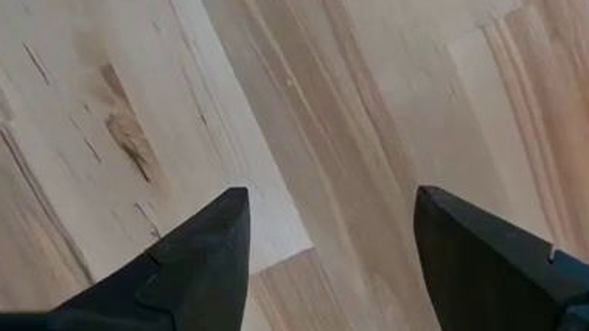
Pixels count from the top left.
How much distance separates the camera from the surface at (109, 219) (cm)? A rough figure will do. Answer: 21 cm.
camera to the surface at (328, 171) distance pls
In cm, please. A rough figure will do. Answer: 22 cm.
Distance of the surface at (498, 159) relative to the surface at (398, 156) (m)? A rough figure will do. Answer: 0.05 m.
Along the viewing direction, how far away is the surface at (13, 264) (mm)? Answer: 211 mm.
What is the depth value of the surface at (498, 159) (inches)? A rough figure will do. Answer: 9 in.
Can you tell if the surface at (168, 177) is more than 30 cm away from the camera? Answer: No.
